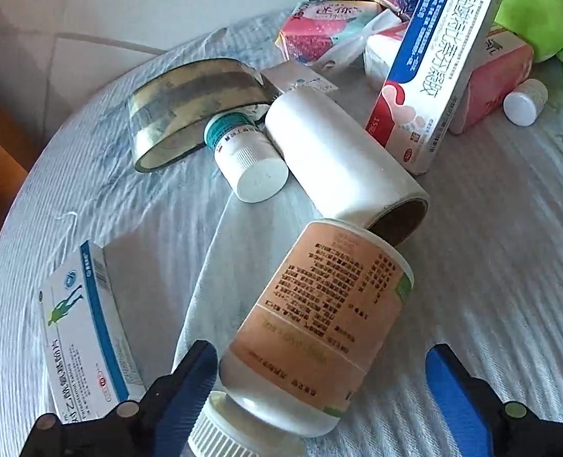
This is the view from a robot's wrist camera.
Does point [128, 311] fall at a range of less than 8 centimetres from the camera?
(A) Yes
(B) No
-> (B) No
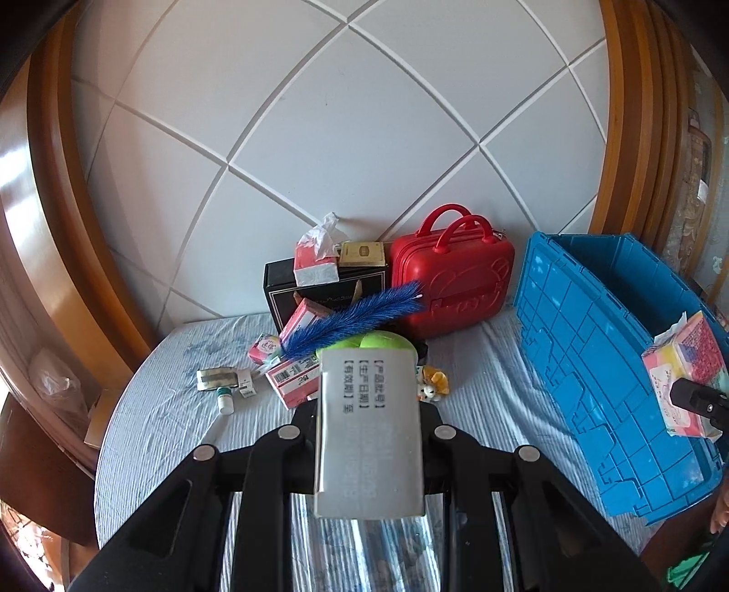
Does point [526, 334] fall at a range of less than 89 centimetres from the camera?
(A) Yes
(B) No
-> (A) Yes
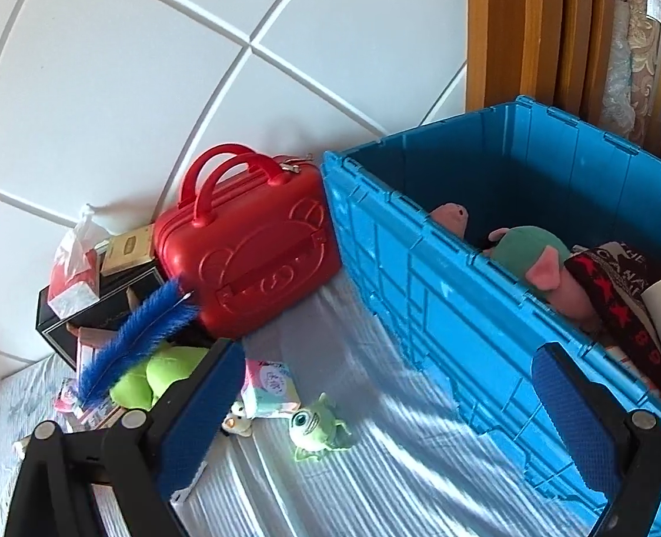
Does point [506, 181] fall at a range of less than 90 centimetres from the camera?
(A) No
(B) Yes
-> (B) Yes
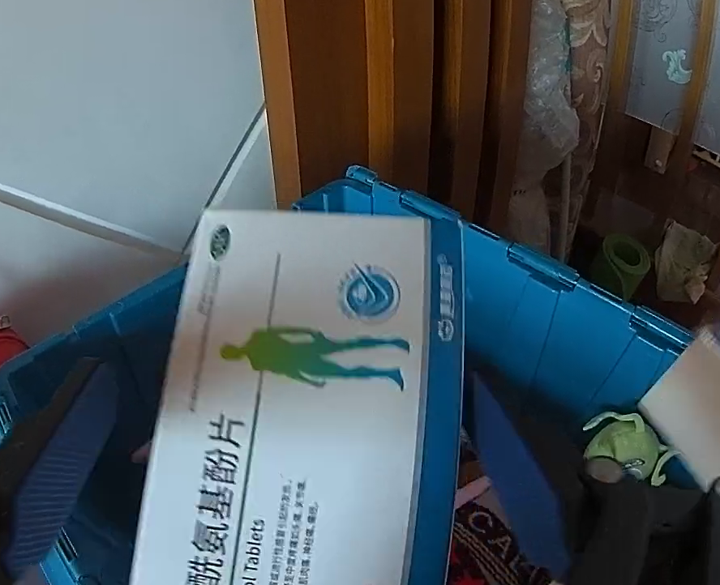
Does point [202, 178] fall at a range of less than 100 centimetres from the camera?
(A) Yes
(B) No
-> (A) Yes
